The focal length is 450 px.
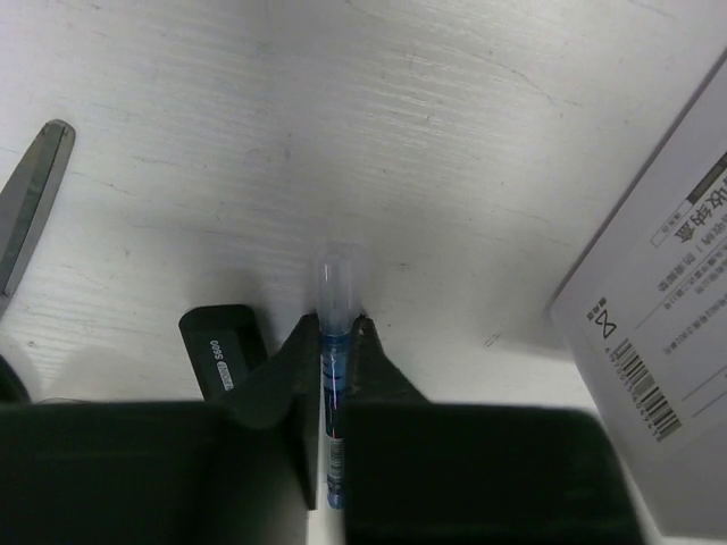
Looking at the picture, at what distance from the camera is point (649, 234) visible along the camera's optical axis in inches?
4.42

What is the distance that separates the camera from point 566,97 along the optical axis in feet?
0.351

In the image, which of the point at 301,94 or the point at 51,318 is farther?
the point at 51,318

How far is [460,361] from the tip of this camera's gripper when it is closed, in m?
0.050

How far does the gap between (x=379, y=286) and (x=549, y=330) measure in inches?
2.56

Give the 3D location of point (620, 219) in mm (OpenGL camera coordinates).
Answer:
(74, 16, -123)

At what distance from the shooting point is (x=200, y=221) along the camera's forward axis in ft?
0.408

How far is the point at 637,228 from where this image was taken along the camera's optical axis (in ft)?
0.382

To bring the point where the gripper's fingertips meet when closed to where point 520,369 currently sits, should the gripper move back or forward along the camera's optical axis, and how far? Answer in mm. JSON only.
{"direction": "forward", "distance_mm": 21}

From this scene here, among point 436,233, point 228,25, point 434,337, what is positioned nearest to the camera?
point 228,25

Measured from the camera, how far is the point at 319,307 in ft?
0.478

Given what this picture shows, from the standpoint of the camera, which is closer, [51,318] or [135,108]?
[135,108]

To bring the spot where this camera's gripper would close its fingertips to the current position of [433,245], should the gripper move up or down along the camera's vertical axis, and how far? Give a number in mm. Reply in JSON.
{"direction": "up", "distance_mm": 26}

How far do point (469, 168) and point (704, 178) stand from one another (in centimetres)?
5.3

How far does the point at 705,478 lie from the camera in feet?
0.100

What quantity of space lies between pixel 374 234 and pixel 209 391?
65mm

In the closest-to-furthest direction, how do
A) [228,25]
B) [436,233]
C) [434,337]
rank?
[228,25], [436,233], [434,337]

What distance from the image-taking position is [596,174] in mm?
120

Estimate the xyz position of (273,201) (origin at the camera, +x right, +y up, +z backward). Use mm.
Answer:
(-22, 20, -121)

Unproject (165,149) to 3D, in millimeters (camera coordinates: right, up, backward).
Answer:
(-47, 32, -111)

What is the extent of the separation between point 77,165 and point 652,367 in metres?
0.149

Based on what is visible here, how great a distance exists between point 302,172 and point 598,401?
0.330ft

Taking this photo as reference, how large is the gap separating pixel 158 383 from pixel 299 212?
0.092 m

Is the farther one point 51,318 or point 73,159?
point 51,318

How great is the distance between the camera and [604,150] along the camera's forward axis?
11.6 cm

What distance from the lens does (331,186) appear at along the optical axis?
0.120m

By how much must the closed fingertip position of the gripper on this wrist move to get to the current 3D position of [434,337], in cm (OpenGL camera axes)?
(3.3, -0.5, -0.8)
